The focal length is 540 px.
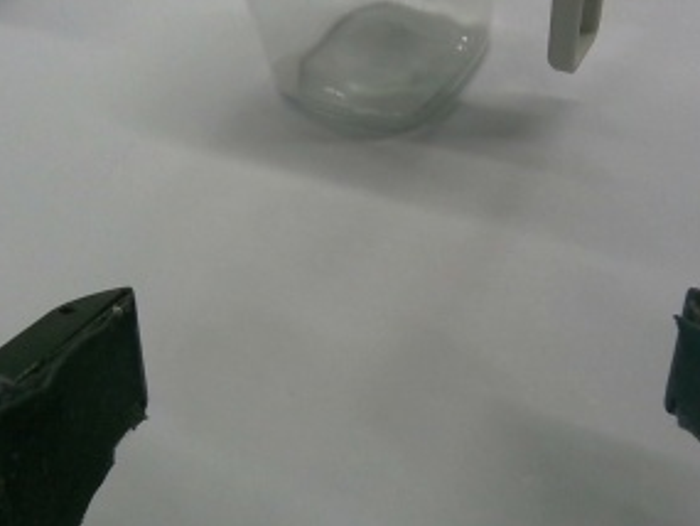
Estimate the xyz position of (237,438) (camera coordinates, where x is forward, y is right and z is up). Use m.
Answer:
(0.139, -0.029, -0.046)

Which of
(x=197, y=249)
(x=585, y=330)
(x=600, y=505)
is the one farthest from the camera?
(x=197, y=249)

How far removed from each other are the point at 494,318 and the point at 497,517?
0.050m

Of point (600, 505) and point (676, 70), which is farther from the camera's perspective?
point (676, 70)

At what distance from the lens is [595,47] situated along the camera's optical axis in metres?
0.195

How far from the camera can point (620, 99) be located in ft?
0.589

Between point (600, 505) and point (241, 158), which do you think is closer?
point (600, 505)

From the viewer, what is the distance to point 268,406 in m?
0.142

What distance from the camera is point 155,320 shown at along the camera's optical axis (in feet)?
0.535

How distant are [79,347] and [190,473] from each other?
77 mm

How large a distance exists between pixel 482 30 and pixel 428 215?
0.302 feet

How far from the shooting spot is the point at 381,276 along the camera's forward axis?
0.158 m

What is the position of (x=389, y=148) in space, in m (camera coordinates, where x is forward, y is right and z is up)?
(0.185, 0.014, 0.039)

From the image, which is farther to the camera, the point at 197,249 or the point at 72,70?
the point at 72,70

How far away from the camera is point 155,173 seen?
198mm

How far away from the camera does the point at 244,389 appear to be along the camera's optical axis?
0.480 ft

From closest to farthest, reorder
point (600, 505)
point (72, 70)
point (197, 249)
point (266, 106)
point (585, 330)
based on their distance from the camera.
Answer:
1. point (600, 505)
2. point (585, 330)
3. point (197, 249)
4. point (266, 106)
5. point (72, 70)

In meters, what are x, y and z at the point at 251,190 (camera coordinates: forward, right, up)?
(0.185, -0.034, 0.025)

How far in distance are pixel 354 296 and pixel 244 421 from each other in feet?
0.152

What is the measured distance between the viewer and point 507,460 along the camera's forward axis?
12.5 cm

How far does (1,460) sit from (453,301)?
114 mm

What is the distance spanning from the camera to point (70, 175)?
20.5 centimetres

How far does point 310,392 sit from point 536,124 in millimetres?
116
